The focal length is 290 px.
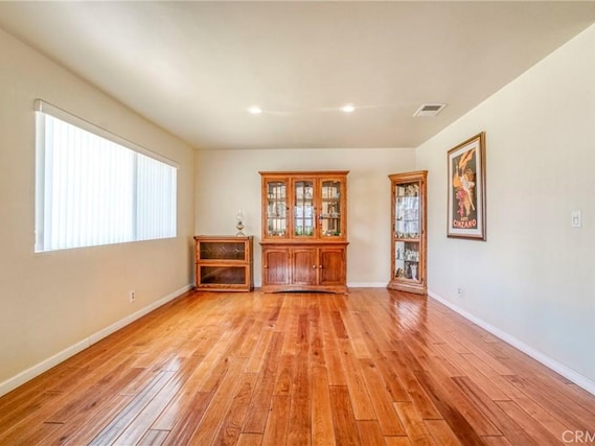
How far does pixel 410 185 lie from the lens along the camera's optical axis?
4.71 meters

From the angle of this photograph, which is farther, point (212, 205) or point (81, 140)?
point (212, 205)

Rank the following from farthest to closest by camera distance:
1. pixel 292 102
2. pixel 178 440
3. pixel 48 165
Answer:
pixel 292 102
pixel 48 165
pixel 178 440

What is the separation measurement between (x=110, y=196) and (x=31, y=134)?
37.0 inches

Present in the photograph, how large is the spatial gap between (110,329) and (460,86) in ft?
13.6

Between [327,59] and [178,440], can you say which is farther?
[327,59]

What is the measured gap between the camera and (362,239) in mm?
4977

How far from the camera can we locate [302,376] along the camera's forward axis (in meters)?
2.12

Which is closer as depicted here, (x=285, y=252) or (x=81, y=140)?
(x=81, y=140)

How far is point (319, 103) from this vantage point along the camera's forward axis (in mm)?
3066

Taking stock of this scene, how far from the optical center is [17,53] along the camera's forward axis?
2.05 m

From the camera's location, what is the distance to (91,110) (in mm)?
2699

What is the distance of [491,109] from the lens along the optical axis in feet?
9.50

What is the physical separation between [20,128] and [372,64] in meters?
2.64

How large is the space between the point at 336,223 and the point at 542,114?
2.95m

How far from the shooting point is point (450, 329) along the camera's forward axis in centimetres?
303

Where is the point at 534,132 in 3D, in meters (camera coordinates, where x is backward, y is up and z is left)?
(-2.37, 0.76, -1.98)

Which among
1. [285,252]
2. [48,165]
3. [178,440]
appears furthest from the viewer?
[285,252]

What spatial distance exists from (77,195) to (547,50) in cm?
399

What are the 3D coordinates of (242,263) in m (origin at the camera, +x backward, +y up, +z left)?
(-4.68, -0.66, 0.89)

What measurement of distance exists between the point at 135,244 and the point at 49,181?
1.23 meters

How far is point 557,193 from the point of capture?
216cm

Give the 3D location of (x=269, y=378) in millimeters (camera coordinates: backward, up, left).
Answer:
(-2092, -1129, 202)
